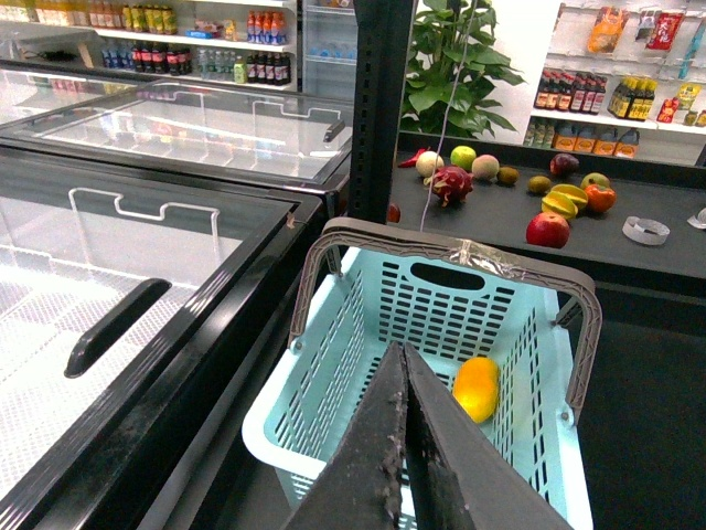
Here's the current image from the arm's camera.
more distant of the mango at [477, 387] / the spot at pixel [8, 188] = the spot at pixel [8, 188]
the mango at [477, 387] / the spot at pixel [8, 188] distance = 100 centimetres
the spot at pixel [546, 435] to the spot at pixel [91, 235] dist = 88 centimetres
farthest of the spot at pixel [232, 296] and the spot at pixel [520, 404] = the spot at pixel [232, 296]
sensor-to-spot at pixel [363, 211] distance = 87 centimetres
